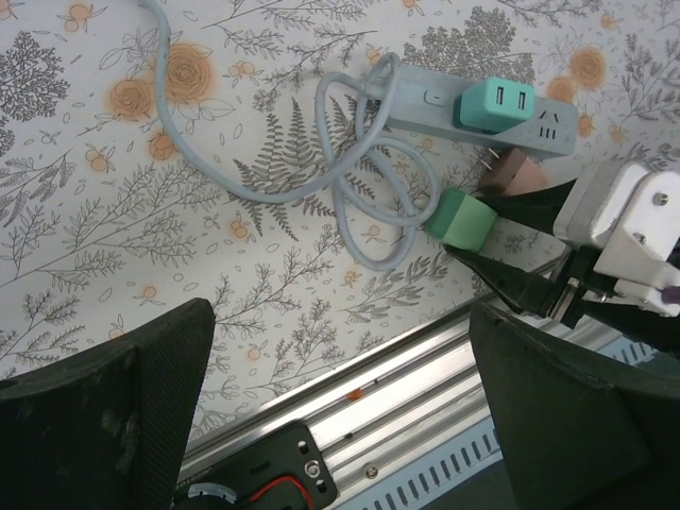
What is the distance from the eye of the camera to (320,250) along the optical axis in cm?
33.3

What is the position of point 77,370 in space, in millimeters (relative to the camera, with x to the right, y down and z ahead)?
(-52, 23, 83)

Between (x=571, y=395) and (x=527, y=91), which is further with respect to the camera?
(x=527, y=91)

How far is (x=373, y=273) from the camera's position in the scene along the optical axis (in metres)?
0.343

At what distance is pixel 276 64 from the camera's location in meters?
0.325

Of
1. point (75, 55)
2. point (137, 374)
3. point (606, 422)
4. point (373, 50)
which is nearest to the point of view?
point (606, 422)

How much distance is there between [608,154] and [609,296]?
9.22 inches

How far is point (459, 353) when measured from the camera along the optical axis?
1.189ft

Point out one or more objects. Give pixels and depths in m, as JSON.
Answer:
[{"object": "aluminium rail", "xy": [404, 392], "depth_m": 0.350}]

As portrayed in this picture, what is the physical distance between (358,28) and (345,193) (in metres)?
0.141

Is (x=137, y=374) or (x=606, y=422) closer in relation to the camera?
(x=606, y=422)

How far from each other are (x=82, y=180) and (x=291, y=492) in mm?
278

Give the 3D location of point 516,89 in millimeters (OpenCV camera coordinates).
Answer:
(128, -117, 291)

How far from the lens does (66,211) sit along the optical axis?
0.290m

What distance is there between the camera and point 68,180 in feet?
0.952

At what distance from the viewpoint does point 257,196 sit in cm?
31.3

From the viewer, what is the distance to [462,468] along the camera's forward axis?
1.186ft

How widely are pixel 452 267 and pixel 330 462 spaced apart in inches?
7.50
